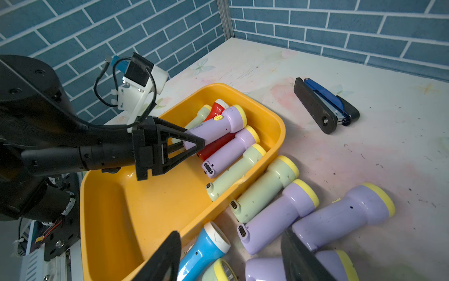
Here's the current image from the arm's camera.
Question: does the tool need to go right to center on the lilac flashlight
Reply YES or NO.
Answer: NO.

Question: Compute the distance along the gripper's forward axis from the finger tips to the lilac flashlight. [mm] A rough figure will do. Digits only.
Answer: 222

